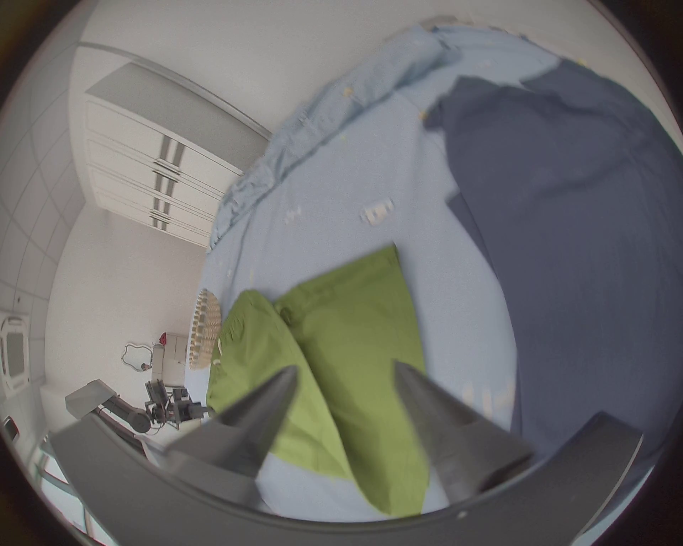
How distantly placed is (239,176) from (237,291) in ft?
3.589

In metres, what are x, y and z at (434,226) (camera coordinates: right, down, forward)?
(0.103, -0.051, 0.185)

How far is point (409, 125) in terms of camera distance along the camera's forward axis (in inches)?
10.01

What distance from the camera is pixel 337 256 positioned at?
269mm

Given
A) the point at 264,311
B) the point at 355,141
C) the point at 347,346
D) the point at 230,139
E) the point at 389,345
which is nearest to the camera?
the point at 389,345

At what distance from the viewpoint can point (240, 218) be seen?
0.760m

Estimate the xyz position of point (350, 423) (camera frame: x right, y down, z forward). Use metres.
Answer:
(0.011, 0.164, 0.168)

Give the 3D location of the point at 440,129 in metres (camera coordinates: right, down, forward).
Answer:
(0.148, -0.213, 0.208)

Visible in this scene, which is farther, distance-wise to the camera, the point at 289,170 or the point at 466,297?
the point at 289,170

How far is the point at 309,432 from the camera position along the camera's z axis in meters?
0.190

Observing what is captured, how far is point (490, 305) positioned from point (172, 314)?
3.536 metres

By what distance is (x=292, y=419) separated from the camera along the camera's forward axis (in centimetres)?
20.4

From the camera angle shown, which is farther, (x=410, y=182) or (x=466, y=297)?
(x=410, y=182)

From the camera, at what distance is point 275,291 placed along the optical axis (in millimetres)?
355

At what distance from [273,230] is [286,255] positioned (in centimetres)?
13.5

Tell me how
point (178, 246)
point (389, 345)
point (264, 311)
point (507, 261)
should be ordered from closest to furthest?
point (507, 261), point (389, 345), point (264, 311), point (178, 246)

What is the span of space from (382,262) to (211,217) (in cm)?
196.5

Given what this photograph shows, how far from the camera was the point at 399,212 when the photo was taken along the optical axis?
22.1 centimetres

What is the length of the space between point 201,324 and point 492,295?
600 mm

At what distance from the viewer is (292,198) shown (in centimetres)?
44.2

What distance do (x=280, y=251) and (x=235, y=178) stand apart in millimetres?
1215

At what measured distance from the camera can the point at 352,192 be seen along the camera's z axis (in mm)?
292

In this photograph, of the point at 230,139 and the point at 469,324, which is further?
the point at 230,139
